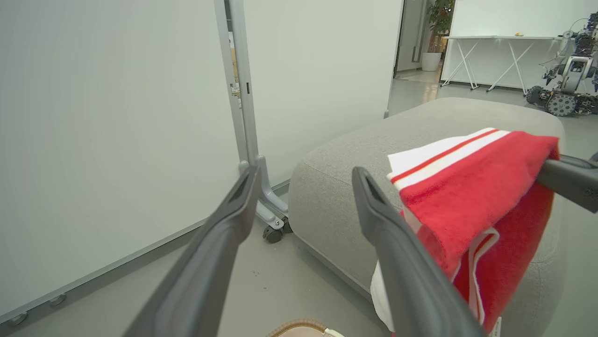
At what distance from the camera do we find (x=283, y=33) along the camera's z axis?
764mm

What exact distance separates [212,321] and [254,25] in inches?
30.95

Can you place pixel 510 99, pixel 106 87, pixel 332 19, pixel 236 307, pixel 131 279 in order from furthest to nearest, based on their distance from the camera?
pixel 510 99, pixel 332 19, pixel 131 279, pixel 236 307, pixel 106 87

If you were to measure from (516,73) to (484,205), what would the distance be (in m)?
3.989

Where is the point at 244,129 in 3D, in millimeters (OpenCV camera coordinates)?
(-186, -109, 782)

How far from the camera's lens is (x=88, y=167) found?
20.37 inches

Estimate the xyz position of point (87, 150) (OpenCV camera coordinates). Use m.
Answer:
(-0.488, -0.024, 0.507)

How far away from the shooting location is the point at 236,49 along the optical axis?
26.69 inches

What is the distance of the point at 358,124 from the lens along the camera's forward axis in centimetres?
123.7

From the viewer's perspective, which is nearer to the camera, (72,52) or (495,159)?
(495,159)

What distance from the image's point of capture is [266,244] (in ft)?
2.512

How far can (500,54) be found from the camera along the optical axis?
113.78 inches

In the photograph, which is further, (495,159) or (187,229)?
(187,229)

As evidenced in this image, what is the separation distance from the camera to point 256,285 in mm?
635

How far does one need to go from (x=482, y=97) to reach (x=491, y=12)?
109.8cm

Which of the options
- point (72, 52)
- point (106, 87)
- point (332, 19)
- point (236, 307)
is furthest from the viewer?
point (332, 19)

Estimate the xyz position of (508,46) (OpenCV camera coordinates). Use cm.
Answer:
(267.3, -147.7, 278.7)

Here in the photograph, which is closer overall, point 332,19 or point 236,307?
point 236,307

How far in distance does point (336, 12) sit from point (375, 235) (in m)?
1.026

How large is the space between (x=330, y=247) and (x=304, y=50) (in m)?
0.688

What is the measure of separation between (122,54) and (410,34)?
489.9cm

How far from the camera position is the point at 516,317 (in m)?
0.306

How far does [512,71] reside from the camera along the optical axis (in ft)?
9.379
